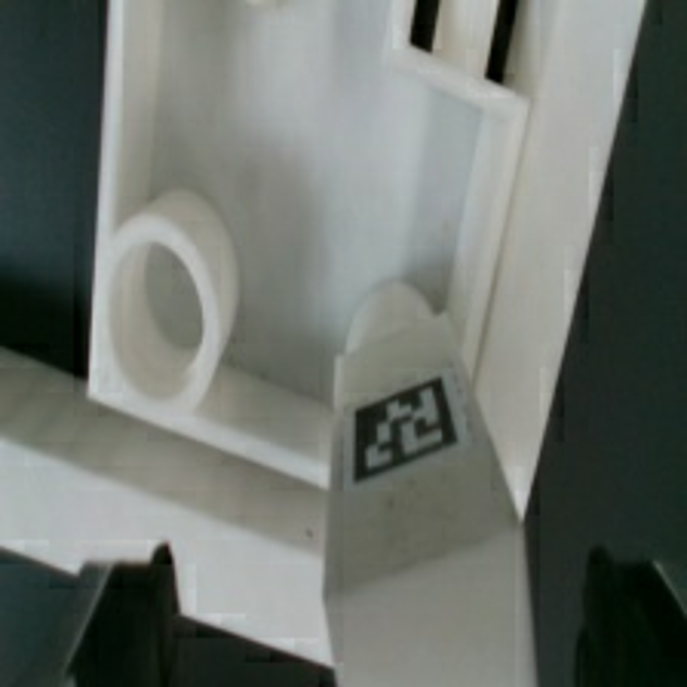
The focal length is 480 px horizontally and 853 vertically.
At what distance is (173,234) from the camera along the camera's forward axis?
12.9 centimetres

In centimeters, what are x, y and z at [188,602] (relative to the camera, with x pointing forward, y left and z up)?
(15.4, 5.1, -4.7)

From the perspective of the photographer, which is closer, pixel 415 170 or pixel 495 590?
pixel 495 590

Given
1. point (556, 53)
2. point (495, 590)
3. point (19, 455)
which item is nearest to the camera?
point (495, 590)

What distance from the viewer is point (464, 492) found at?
0.269 feet

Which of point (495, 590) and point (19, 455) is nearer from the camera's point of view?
point (495, 590)

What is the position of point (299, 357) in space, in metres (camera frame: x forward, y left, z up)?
(0.161, 0.017, -0.004)

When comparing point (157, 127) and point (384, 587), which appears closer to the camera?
point (384, 587)

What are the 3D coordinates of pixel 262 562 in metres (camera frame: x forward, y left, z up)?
(0.149, 0.027, -0.039)

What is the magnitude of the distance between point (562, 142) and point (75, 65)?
13.9 cm

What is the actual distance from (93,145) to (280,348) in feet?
0.22

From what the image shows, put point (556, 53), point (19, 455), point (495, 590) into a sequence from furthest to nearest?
point (19, 455), point (556, 53), point (495, 590)

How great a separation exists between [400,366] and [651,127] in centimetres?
9.5

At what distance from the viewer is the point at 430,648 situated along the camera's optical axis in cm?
7.8

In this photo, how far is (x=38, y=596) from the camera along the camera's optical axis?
0.18 meters

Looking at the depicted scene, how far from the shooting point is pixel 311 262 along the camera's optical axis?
0.16 m

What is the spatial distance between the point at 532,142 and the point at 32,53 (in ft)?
0.48

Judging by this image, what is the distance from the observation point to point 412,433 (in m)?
0.10

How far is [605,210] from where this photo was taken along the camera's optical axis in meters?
0.15

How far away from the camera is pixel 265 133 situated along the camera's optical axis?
14.8cm

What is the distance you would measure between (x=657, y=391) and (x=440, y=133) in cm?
9.2

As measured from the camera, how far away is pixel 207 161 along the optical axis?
0.492ft

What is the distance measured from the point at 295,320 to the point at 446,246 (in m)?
0.05
